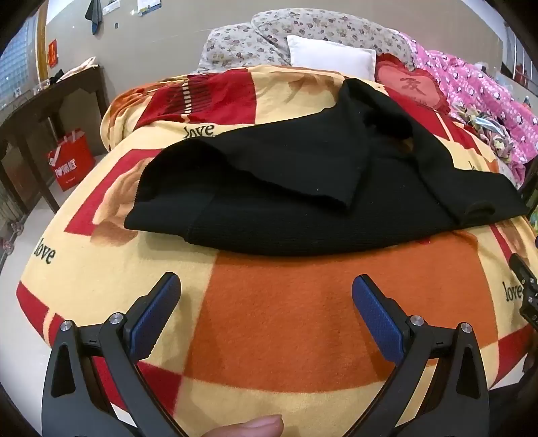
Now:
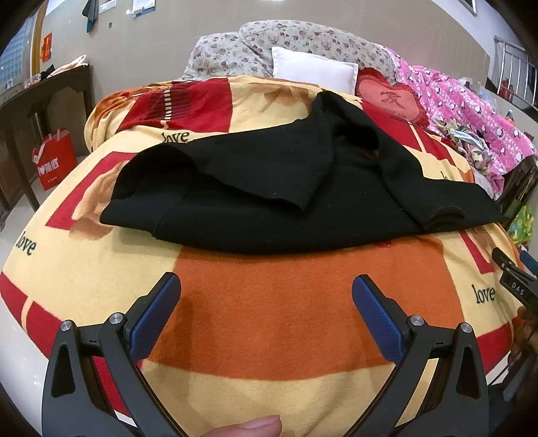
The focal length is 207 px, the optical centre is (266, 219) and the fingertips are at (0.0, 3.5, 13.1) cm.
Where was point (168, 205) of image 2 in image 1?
[200, 206]
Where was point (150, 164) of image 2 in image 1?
[175, 160]
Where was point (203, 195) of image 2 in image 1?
[237, 193]
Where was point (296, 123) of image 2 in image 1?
[324, 112]
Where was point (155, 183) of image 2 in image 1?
[183, 181]
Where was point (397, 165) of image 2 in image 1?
[430, 156]
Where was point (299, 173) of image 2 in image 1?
[339, 166]
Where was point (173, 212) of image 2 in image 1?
[206, 214]
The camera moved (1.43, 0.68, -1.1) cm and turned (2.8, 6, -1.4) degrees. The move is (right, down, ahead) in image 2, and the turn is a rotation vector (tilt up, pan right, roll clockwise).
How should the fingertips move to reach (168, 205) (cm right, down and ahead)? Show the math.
In image 1: (200, 206)
Lens distortion: small
Corrected for the turn = (200, 206) rotated by (-2.8, -6, 1.4) degrees = (176, 214)
Disparity in y = 214 - 205 = 9 px, too small to triangulate
Depth ≈ 14.2 cm
Right of the camera ≈ -7.3 cm
Down from the camera ≈ -1.0 cm
From the fingertips = (right, down, depth) - fingertips = (-7.3, -1.0, 14.2) - (0.0, 3.5, 13.1) = (-7.3, -4.5, 1.1) cm
If I closed now, would that point be between the fingertips? no
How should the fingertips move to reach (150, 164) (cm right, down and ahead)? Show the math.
In image 1: (175, 160)
Lens distortion: too large to triangulate
Depth ≈ 15.6 cm
Right of the camera ≈ -10.1 cm
Down from the camera ≈ -4.8 cm
From the fingertips = (right, down, depth) - fingertips = (-10.1, -4.8, 15.6) - (0.0, 3.5, 13.1) = (-10.1, -8.3, 2.5) cm
If I closed now, would that point be between the fingertips? no
